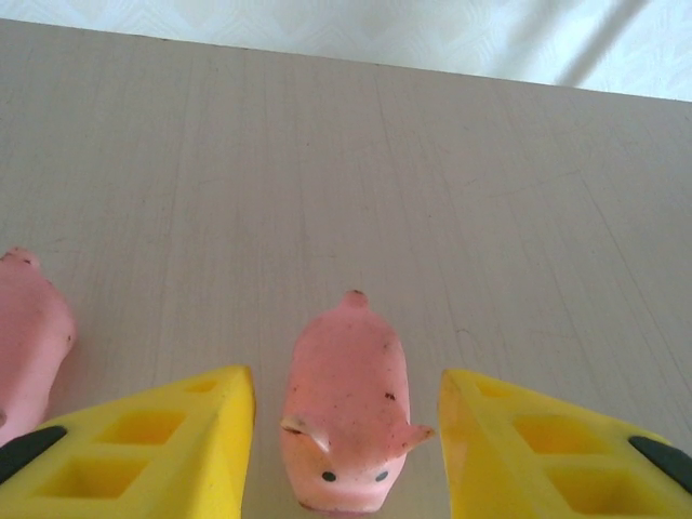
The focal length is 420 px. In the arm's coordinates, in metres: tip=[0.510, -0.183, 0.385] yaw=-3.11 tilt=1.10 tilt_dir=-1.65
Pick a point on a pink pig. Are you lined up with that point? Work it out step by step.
Pink pig: pixel (344, 416)
Going straight down, the gripper lands at: (348, 389)
Error right in the picture ≈ -0.002 m
Error up in the picture ≈ -0.008 m
Picture right, in the arm's axes = (cos(yaw), sin(yaw)) = (cos(-3.11), sin(-3.11)) = (-1.000, -0.032)
Picture up, in the arm's axes = (-sin(yaw), cos(yaw)) = (0.032, -1.000)
Move = error right · picture right + error up · picture up = -0.002 · (-1.000, -0.032) + (-0.008) · (0.032, -1.000) = (0.002, 0.008) m
Goal = tip + move = (0.510, -0.183) + (0.002, 0.008) = (0.512, -0.175) m
Distance to move = √(0.002² + 0.008²) = 0.008 m
Lined up (within 0.02 m)? 0.008 < 0.02, so yes
